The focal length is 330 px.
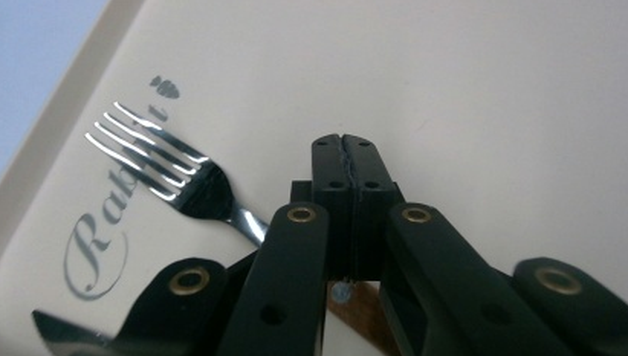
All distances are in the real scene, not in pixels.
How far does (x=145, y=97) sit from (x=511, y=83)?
15.9cm

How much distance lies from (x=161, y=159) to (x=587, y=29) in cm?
17.9

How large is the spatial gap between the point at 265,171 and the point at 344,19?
0.265 ft

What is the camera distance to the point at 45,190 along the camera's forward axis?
0.152 metres

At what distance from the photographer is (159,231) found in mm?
131

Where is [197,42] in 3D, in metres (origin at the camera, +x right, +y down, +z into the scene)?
(-0.058, -0.068, 0.166)

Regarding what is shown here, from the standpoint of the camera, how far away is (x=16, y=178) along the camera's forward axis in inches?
5.79

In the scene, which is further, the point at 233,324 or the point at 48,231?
the point at 48,231

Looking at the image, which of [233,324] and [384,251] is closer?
[233,324]

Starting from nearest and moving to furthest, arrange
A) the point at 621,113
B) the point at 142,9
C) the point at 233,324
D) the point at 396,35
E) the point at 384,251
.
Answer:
the point at 233,324 → the point at 384,251 → the point at 621,113 → the point at 396,35 → the point at 142,9

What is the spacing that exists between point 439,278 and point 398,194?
3.1 cm

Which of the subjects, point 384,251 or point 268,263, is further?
point 384,251

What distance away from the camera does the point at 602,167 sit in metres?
0.106

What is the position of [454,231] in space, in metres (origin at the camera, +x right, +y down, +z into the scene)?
(0.030, 0.011, 0.071)

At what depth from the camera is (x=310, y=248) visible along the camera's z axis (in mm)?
66

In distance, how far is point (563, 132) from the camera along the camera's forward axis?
0.113 metres

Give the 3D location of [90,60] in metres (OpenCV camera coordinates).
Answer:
(-0.113, -0.060, 0.168)

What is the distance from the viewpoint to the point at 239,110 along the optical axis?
0.476 ft

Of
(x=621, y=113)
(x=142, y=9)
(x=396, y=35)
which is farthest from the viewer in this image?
(x=142, y=9)

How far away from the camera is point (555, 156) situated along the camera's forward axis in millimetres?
111

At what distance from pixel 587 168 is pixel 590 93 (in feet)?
0.096

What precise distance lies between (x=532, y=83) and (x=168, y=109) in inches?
5.99

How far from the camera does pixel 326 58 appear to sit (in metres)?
0.146
